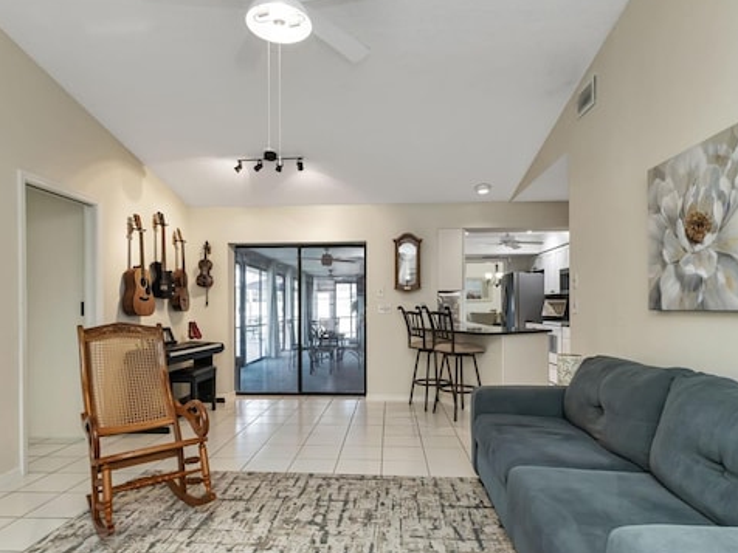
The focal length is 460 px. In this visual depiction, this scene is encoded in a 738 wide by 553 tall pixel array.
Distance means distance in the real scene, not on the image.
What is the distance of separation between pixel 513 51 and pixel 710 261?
1954mm

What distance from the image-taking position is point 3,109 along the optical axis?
309 cm

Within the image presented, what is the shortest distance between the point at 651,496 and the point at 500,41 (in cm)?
277

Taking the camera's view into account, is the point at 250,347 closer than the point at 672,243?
No

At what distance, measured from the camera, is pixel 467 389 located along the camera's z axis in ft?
17.1

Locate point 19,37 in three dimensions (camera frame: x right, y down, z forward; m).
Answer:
(-2.40, -1.64, 3.16)

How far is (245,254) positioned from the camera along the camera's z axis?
242 inches

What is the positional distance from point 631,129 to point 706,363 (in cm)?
145

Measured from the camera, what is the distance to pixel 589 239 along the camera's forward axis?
11.3ft

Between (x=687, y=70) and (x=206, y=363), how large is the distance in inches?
196

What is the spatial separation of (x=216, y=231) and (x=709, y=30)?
5.21m

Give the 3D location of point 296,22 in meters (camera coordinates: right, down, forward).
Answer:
(-0.33, -1.15, 2.12)

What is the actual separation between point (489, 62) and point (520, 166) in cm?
174

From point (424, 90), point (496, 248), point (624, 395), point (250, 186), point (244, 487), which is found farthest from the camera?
point (496, 248)

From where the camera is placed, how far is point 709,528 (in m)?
1.14

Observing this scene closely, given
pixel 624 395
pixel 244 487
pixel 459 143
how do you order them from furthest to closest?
pixel 459 143 → pixel 244 487 → pixel 624 395

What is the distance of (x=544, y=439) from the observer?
2418 millimetres

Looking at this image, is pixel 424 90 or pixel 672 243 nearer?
pixel 672 243

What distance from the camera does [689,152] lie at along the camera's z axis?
2227mm

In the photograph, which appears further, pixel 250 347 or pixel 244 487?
pixel 250 347

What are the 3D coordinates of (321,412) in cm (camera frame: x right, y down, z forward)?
(-52, 148, 500)

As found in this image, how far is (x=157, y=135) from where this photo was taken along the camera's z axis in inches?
168

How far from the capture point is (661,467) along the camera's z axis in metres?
1.84
